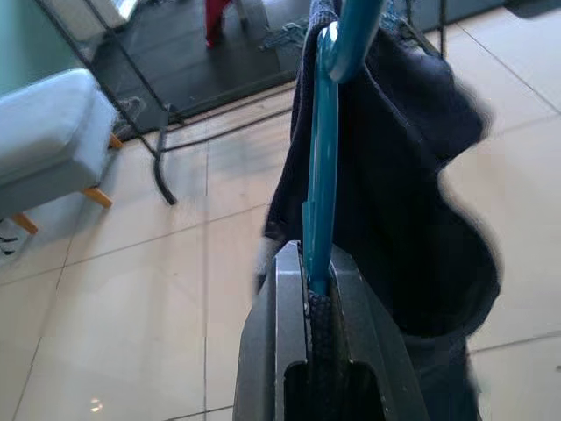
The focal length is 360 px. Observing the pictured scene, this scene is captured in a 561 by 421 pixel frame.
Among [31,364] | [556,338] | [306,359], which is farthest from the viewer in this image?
[31,364]

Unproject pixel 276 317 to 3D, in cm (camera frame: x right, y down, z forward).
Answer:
(-0.1, 2.2, 7.1)

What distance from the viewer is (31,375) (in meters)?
0.967

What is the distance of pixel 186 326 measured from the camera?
934 mm

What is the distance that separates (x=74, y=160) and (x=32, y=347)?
565 millimetres

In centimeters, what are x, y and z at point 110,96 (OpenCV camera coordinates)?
(-48.4, -31.2, 100.1)

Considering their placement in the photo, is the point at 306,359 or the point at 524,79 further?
the point at 524,79

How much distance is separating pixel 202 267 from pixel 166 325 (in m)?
0.181

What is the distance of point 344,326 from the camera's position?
70 millimetres

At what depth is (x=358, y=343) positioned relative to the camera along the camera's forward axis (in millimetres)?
67

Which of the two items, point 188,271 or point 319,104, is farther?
point 188,271

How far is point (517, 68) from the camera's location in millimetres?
1164

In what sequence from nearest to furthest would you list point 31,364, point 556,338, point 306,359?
point 306,359, point 556,338, point 31,364

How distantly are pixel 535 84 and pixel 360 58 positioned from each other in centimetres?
132.8

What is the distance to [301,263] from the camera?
87mm

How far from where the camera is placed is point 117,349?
37.17 inches

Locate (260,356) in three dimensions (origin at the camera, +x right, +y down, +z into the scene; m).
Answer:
(-0.004, 0.028, 0.066)

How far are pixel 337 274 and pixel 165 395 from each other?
3.052 feet

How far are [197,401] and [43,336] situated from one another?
0.548 m

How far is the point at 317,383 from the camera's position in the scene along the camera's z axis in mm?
68

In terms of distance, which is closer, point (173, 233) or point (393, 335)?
point (393, 335)

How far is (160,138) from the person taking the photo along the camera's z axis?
1276mm
